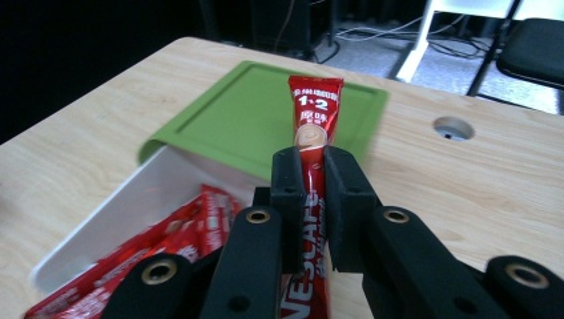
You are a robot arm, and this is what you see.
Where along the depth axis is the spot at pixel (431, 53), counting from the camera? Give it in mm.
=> Roughly 1635 millimetres.
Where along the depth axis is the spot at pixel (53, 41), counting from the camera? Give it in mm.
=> Roughly 784 millimetres.
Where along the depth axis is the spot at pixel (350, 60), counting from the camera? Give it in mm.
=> Roughly 1658 millimetres.
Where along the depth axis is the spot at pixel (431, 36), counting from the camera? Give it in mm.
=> Roughly 1753 millimetres.
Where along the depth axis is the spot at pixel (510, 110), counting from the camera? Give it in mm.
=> Roughly 397 millimetres.
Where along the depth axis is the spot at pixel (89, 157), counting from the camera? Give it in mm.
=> Roughly 380 millimetres.
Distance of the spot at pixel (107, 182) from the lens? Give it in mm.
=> Roughly 347 millimetres.
